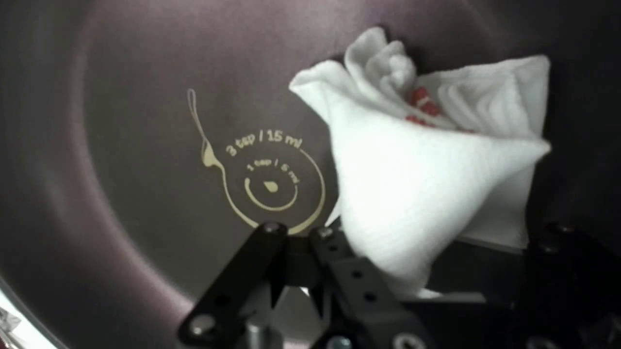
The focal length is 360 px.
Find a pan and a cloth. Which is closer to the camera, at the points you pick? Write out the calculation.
Pan: pixel (145, 80), depth ≈ 18.1 cm
Cloth: pixel (434, 137), depth ≈ 11.0 cm
Compare the depths: 11.0 < 18.1
Closer to the camera: cloth
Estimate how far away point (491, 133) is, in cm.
12.4
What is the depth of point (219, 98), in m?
0.174
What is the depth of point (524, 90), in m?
0.126
